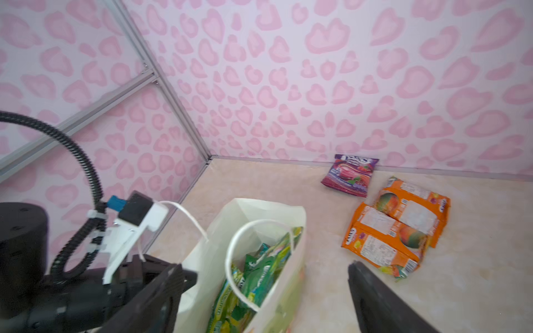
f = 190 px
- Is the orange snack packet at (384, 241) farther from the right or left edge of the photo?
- Left
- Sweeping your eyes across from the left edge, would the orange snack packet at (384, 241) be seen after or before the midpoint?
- After
